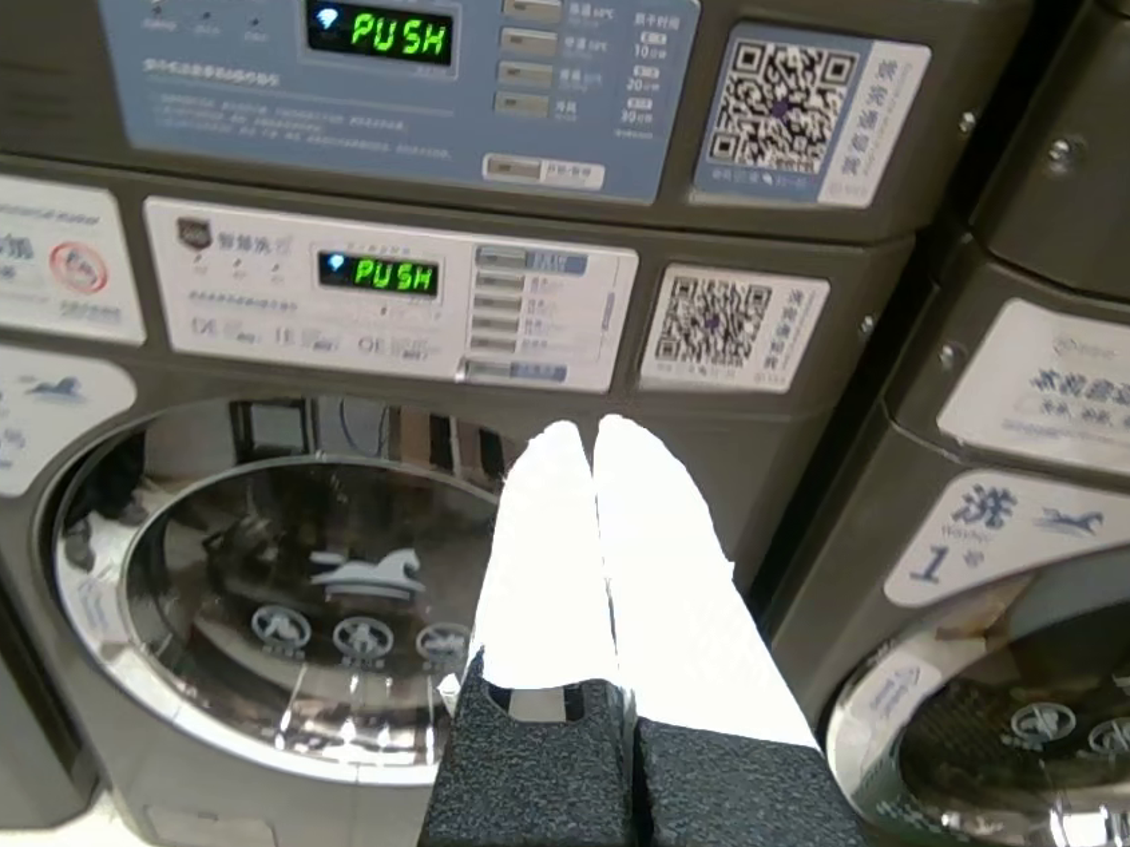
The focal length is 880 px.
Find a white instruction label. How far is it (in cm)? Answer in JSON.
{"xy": [1099, 396], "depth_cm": 53.6}
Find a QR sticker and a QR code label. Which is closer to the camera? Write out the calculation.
QR sticker: pixel (785, 84), depth: about 43.6 cm
QR code label: pixel (737, 319), depth: about 54.0 cm
Compare the depths: 43.6 < 54.0
Closer: QR sticker
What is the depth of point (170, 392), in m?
0.581
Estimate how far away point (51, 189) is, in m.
0.480
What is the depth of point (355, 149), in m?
0.452
